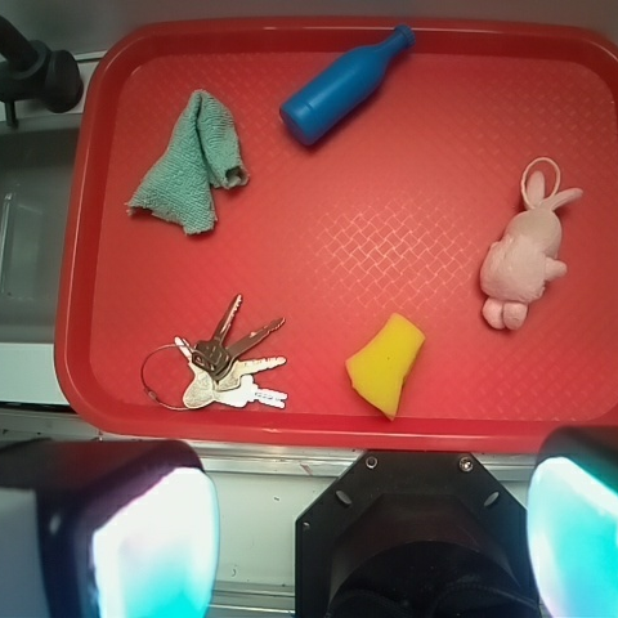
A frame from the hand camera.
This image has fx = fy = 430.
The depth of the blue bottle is 0.296 m.
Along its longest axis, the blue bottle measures 0.118 m.
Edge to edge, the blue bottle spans 0.034 m.
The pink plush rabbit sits 0.281 m from the camera.
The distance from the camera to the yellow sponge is 0.284 m.
